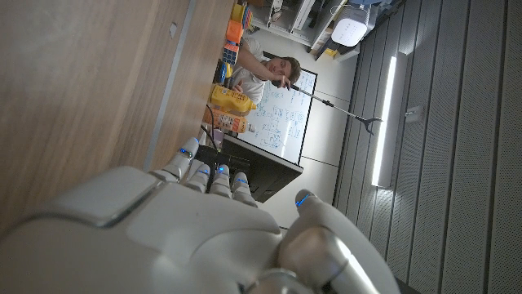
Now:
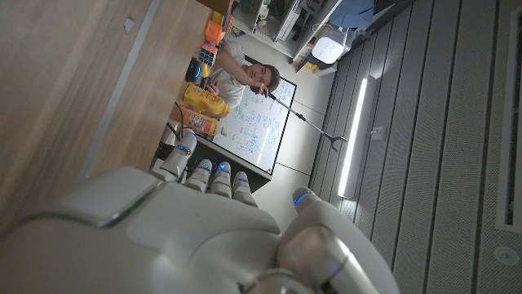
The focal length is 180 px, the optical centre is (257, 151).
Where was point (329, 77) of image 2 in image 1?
[352, 61]
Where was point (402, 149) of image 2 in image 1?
[445, 128]
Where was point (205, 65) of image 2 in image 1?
[228, 65]
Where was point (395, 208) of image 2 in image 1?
[442, 195]
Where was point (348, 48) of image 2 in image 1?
[372, 26]
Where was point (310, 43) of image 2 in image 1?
[328, 28]
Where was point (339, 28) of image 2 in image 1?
[361, 7]
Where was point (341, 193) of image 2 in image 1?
[375, 183]
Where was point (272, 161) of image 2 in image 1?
[297, 154]
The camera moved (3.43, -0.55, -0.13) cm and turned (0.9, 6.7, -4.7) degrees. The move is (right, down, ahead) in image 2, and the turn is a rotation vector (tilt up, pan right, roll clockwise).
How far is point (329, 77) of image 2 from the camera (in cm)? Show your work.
Match in image 1: (352, 61)
Lens distortion: small, but non-square pixels can throw off triangulation
Estimated depth: about 259.6 cm
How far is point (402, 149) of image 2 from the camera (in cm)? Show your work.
Match in image 1: (445, 128)
Lens distortion: small
Corrected for the turn = (445, 128) rotated by (-0.9, -6.7, 4.7) degrees = (406, 146)
Parallax in x = 406 - 402 = 4 px, too small to triangulate
Estimated depth: about 141.7 cm
